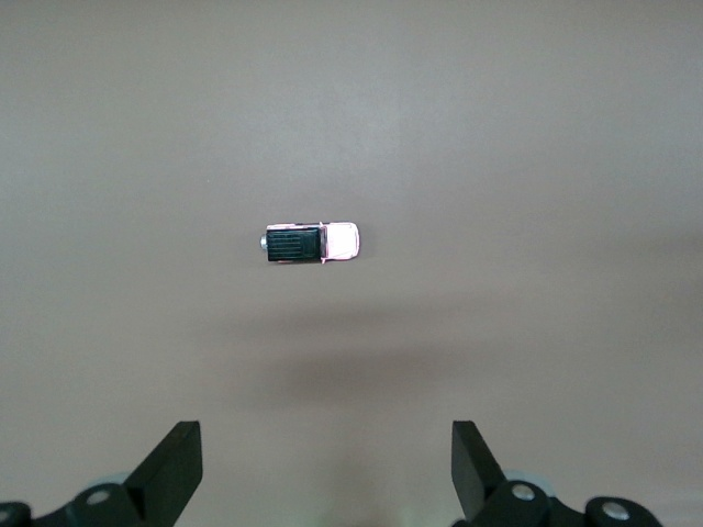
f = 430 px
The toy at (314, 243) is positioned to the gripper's left.
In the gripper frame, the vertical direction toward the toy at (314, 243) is up.
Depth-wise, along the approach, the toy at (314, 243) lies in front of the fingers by 41 cm.
